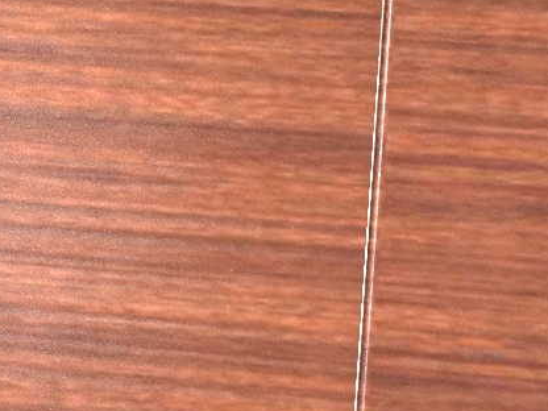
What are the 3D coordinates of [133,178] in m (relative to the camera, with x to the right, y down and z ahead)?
(-0.09, -0.02, 0.77)

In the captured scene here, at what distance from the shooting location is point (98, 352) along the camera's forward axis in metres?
0.77

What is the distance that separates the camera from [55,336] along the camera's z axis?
2.51 feet

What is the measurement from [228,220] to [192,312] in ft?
0.21

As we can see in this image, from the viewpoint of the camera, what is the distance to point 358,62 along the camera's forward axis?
77 cm

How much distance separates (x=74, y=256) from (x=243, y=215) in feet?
0.38

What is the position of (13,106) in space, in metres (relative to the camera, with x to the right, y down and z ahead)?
(-0.17, -0.07, 0.77)

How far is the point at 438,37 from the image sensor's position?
0.77 metres

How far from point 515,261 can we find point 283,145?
0.17m

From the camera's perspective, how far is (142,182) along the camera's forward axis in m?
0.77

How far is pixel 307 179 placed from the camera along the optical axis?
77cm

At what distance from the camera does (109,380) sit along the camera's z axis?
0.77 meters

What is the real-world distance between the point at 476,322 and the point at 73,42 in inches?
12.7

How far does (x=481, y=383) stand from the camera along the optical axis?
0.77 m

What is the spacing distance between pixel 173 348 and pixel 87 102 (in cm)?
17

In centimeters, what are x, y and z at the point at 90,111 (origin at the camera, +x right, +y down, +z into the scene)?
(-12, -6, 77)

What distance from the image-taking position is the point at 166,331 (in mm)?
766

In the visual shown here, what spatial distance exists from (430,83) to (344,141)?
67 millimetres
